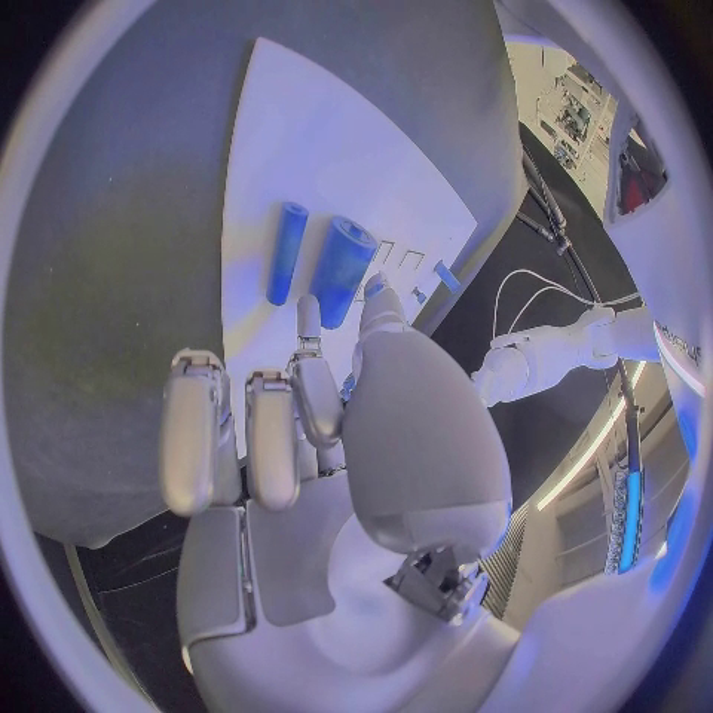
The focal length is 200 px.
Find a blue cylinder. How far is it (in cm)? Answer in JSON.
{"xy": [348, 251], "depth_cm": 11.3}
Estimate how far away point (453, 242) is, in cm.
27.0
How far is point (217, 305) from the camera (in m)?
0.110
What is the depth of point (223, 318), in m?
0.116
